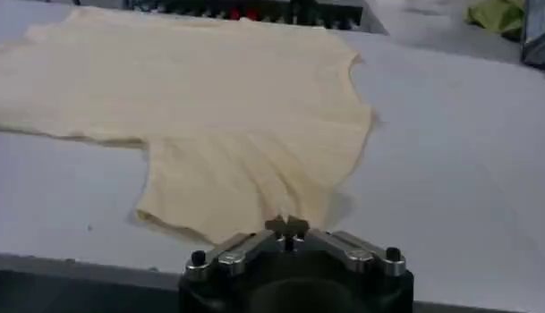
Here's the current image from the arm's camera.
- How far does the camera sit from the point at (403,66)? A rough figure will do.
- 51 centimetres
- The point at (234,16) is how far from the camera? A rough figure will do.
- 138 centimetres
- How far back from the lens is the point at (345,221)? A rough figure will do.
- 24 centimetres
- what is distance of the point at (384,93) to the camera
A rough figure will do.
- 43 centimetres
- does the point at (276,79) sit further than 100 centimetres away from the lens
- No
- How far does the camera sit from the point at (499,291)? A rough figure will do.
- 20 centimetres
- So how far away from us is the point at (114,110) in this picture? A rough figure will do.
- 35 centimetres
- Now find how far the point at (403,66) is from the point at (499,291). A rough figure will do.
- 41 centimetres
